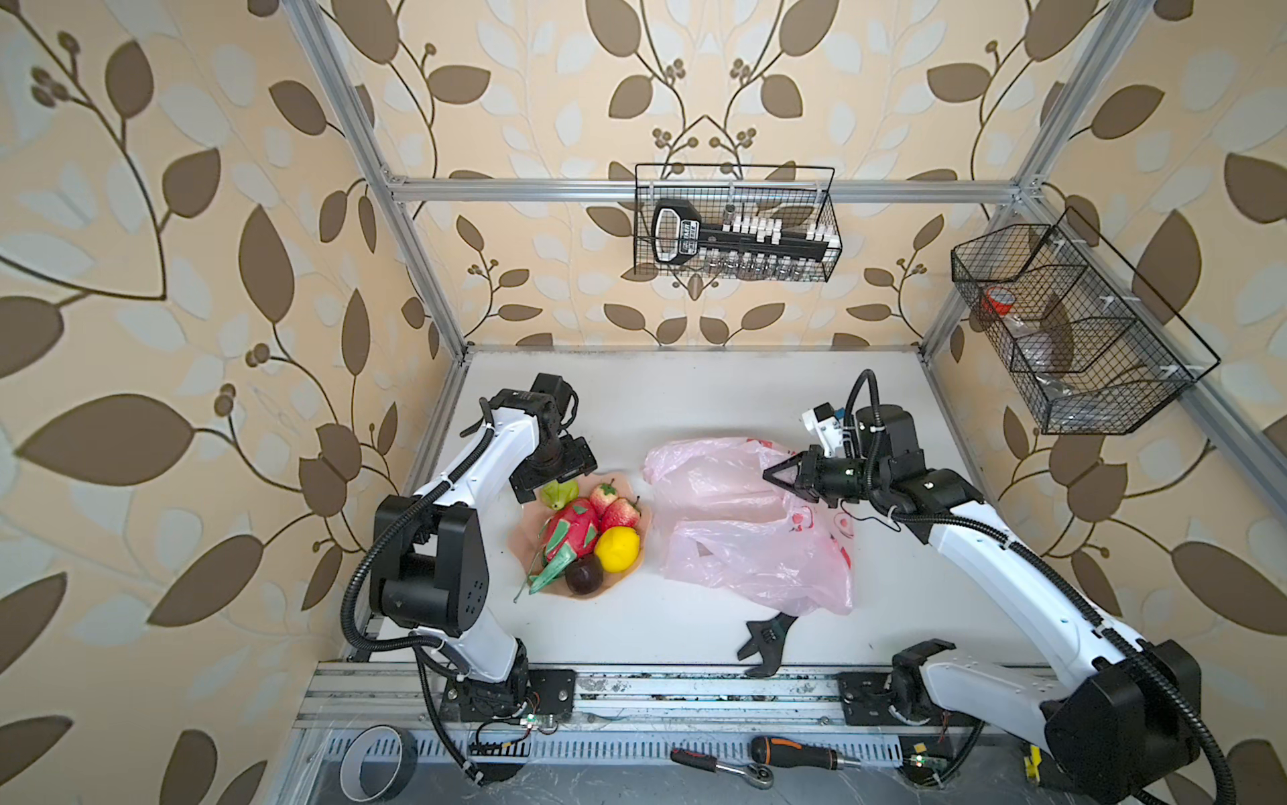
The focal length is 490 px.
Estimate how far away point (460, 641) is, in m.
0.516
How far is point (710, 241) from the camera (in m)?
0.865
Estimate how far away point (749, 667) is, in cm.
78.5
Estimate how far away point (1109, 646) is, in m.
0.413
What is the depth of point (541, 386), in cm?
73.6
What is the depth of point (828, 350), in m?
1.269
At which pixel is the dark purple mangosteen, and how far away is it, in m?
(584, 575), 0.784 m
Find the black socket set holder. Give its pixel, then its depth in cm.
(680, 235), 85.5 cm
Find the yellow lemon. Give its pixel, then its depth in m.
(617, 549), 0.826 m
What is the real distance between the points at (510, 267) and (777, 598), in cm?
85.6
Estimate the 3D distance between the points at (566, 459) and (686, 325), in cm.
54.5
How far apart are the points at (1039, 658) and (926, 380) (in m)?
0.811
